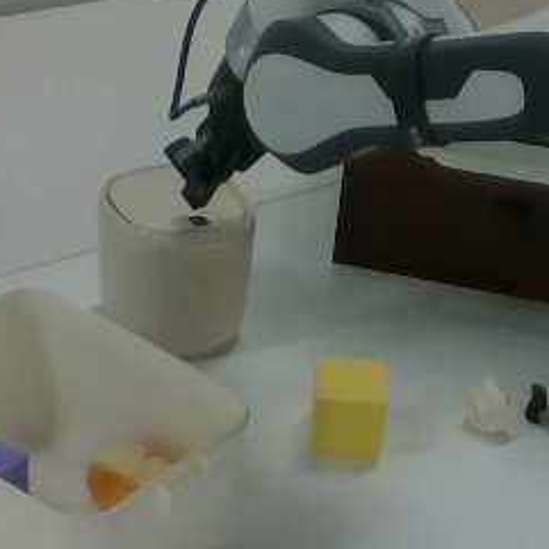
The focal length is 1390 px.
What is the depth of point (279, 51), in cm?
88.0
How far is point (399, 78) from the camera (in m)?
0.827
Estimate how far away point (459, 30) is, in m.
0.938
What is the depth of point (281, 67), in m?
0.876
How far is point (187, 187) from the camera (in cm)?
118.2
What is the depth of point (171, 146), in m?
1.100
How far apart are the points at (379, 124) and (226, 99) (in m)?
0.245
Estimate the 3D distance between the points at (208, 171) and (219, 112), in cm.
8.5
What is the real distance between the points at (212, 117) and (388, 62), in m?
0.282
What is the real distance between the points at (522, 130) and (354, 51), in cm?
12.6
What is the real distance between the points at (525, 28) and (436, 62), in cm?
5.6
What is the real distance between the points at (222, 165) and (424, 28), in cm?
26.5
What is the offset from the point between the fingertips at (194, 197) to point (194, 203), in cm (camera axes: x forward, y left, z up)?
-0.9, -0.1, -0.7
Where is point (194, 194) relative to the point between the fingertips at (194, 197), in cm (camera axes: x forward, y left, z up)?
-2.4, -0.2, 0.0
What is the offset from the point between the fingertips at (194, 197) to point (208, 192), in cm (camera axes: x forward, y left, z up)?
-2.1, -1.3, 0.2
